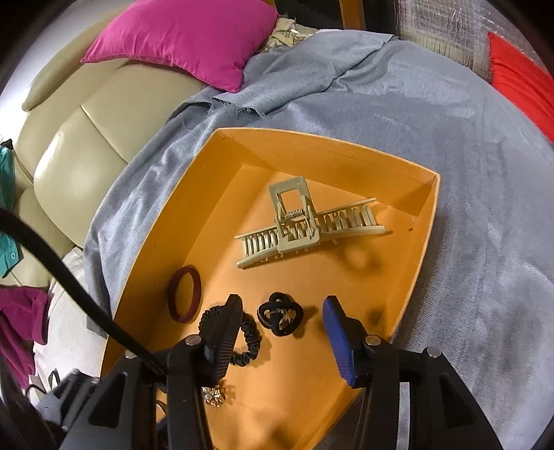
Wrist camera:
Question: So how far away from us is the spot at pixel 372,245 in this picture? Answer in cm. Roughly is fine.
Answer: 16 cm

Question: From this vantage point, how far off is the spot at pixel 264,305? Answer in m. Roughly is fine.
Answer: 0.15 m

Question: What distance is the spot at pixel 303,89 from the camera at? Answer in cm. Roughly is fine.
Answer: 31 cm

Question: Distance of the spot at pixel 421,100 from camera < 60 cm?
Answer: Yes

